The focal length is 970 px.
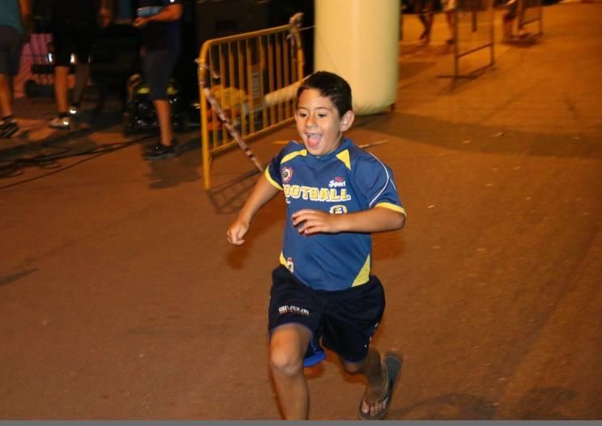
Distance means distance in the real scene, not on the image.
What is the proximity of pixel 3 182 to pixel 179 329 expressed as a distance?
4.42 m

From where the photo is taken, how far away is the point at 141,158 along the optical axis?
412 inches

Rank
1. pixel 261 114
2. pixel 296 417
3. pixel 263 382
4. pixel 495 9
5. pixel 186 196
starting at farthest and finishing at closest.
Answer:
pixel 495 9 → pixel 261 114 → pixel 186 196 → pixel 263 382 → pixel 296 417

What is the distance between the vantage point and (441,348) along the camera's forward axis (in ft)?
17.8

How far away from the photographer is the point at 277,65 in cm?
1137

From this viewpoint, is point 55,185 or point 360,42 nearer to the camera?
point 55,185

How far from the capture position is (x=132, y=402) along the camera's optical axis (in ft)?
15.7

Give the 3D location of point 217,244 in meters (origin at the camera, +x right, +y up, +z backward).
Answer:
(-0.64, -0.24, -7.43)

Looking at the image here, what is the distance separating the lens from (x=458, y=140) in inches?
433

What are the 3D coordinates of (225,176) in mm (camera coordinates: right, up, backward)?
(-743, 355, -9569)

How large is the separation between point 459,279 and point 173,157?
4734 millimetres

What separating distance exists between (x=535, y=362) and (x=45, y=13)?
11.6 m

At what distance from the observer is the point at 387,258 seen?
23.0ft

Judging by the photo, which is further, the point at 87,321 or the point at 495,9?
the point at 495,9

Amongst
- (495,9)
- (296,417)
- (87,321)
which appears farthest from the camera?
(495,9)

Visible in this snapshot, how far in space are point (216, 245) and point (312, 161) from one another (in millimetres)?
3411

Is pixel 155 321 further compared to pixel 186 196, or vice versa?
pixel 186 196

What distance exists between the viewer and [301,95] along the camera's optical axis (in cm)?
403

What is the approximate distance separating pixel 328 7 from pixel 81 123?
3.47 m

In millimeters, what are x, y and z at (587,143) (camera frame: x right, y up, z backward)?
(3133, 759, -10656)

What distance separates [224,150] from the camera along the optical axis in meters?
10.2

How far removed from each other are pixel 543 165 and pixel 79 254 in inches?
189

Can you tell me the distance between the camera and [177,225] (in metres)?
7.93
